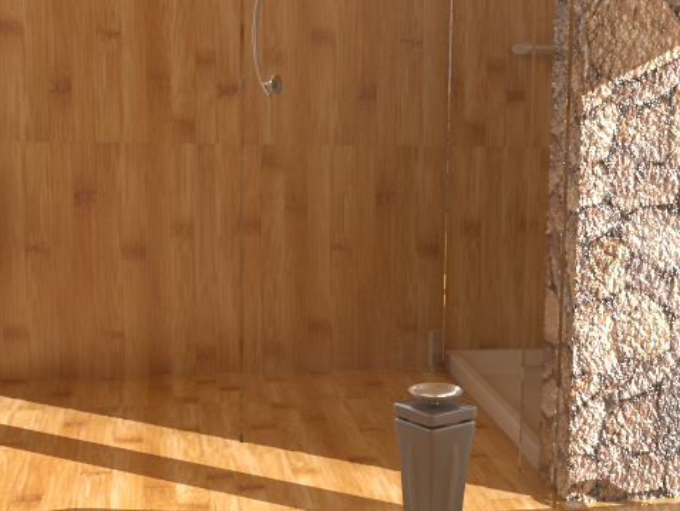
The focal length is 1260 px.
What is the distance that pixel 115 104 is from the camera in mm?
3526

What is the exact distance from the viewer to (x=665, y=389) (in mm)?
2526

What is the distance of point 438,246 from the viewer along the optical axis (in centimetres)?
364

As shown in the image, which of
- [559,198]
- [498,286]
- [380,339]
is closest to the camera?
[559,198]

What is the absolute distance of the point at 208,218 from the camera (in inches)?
142

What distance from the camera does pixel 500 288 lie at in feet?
12.3

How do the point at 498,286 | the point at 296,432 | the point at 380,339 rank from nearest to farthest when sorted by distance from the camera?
the point at 296,432 < the point at 380,339 < the point at 498,286

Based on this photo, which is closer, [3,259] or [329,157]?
[329,157]

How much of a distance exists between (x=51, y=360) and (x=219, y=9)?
1.08 meters

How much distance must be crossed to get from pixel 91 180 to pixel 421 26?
39.4 inches

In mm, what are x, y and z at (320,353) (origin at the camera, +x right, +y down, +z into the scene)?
(-46, 244, 3154)

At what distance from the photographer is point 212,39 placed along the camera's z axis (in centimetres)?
353

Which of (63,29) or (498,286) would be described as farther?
(498,286)

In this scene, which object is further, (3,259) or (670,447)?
(3,259)

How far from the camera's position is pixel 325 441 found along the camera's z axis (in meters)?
3.00

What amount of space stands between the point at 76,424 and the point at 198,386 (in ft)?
1.48

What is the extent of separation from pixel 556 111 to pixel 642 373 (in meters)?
0.56

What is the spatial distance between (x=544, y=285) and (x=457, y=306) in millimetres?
1176

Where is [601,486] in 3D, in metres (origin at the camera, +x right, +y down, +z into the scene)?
(0.53, 0.47, 2.54)

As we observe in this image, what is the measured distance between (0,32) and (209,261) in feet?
2.72

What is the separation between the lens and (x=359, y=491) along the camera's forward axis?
8.69ft

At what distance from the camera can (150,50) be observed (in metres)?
3.52

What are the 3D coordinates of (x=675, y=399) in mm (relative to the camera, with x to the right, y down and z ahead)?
(684, 294, 2532)
